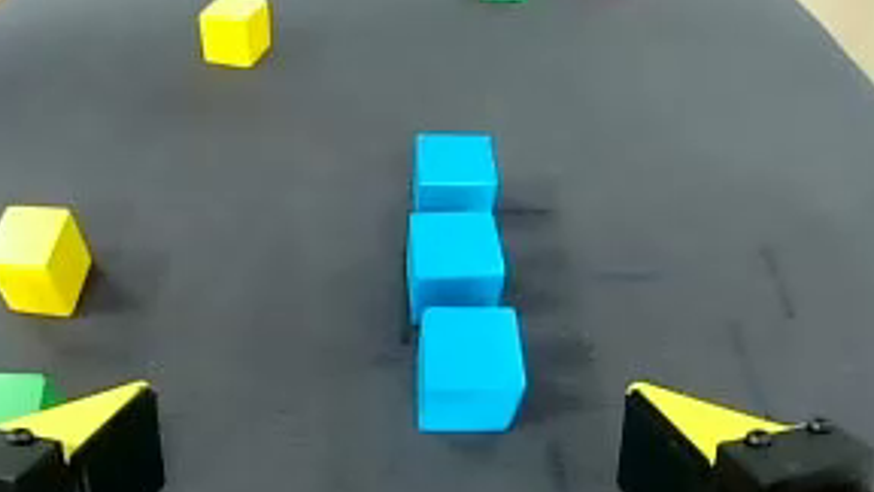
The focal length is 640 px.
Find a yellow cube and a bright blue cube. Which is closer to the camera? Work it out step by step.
Yellow cube: at (34, 259), depth ≈ 19.9 cm
Bright blue cube: at (471, 381), depth ≈ 17.9 cm
Compare the depths: 17.9 < 19.9
Closer: bright blue cube
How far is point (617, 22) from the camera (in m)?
0.420
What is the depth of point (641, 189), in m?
0.288
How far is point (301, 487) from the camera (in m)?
0.177
